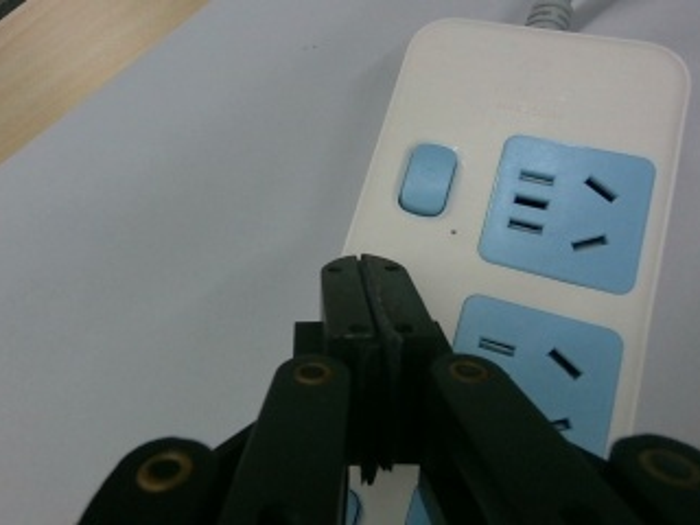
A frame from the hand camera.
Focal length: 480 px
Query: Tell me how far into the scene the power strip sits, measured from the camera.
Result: 4.5 inches
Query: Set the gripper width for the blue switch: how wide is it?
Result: 0.4 inches
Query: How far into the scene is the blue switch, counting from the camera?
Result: 4.7 inches
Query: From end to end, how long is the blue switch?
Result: 0.7 inches
